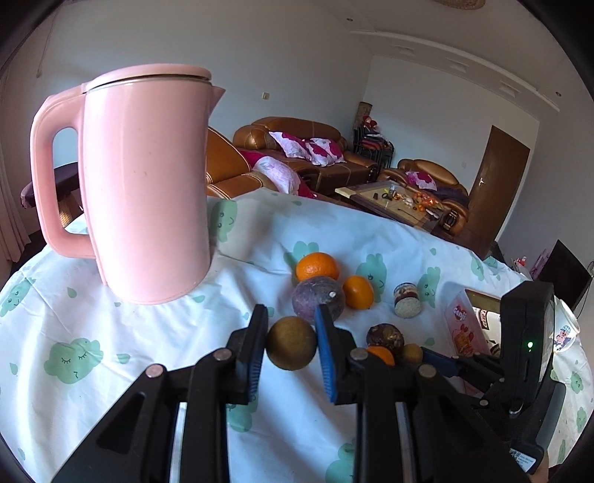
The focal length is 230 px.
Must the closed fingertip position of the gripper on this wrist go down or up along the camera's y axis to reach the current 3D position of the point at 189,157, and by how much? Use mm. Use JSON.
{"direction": "up", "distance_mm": 116}

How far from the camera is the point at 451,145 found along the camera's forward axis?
302.1 cm

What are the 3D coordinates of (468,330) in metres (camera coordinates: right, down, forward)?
(0.218, 0.092, 0.202)

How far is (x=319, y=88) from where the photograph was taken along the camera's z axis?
2788 mm

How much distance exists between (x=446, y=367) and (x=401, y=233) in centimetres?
19.6

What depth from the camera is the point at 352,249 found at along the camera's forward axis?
0.286 meters

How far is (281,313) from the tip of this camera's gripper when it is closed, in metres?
0.094

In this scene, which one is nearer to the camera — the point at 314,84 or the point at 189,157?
the point at 189,157

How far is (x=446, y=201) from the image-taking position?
107.07 inches

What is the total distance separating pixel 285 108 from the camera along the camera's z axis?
259.1cm

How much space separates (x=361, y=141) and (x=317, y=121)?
976 millimetres

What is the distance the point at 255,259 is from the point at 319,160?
8.006ft

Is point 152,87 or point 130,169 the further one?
point 130,169

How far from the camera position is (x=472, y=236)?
3.157m

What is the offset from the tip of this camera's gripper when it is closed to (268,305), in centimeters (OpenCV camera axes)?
(-2.1, 1.6, 9.4)

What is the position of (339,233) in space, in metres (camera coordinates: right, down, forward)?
(0.064, -0.027, 0.287)

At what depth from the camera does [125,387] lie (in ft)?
0.391

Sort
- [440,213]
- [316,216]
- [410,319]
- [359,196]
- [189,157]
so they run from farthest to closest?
[440,213], [359,196], [316,216], [410,319], [189,157]

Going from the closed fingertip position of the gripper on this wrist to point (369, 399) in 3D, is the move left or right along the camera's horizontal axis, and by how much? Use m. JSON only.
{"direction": "right", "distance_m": 0.023}

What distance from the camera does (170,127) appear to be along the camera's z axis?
0.133 meters

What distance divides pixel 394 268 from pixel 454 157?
172.44 inches

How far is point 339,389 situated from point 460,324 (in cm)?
26.2

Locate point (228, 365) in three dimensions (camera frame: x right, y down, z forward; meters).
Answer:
(-0.022, 0.039, 0.071)

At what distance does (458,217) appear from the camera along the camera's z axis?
263.2cm

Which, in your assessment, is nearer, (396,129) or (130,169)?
(130,169)

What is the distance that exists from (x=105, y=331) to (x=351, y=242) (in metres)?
0.301

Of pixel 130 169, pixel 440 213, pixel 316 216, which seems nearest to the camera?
pixel 130 169
